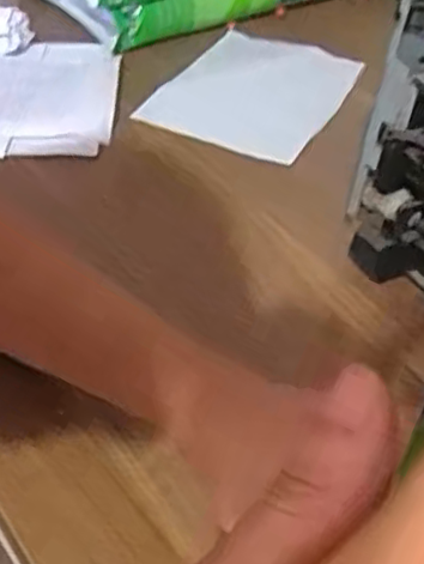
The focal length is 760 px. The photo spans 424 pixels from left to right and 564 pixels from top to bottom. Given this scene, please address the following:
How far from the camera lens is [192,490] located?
38.4cm

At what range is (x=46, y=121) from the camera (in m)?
0.609

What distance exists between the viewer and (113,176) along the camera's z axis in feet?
1.915

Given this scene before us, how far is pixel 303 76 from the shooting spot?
740 mm

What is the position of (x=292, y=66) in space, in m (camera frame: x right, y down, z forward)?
(0.079, -0.211, 0.742)

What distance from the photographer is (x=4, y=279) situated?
1.252 ft

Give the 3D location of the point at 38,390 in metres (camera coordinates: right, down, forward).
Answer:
(-0.096, 0.061, 0.421)

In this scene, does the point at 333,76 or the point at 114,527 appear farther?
the point at 333,76

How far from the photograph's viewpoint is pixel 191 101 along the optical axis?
27.93 inches

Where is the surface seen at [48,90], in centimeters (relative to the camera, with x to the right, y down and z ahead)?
(-14.2, -16.7, 65.5)

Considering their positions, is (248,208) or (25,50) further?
(25,50)

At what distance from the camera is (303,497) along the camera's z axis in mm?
141

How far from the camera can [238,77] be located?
726mm

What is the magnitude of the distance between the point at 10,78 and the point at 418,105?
1.279 ft

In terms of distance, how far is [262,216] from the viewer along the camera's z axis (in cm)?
56.7

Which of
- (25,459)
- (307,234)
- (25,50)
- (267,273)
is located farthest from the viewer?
(25,50)

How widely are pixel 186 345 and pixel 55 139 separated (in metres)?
0.324

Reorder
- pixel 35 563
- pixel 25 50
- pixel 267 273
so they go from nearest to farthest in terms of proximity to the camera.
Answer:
pixel 35 563
pixel 267 273
pixel 25 50

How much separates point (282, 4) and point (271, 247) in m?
0.387

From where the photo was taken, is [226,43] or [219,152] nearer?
[219,152]

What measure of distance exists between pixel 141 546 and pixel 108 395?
3.08 inches

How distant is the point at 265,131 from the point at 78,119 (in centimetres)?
18.8

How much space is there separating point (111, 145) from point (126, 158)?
0.018m
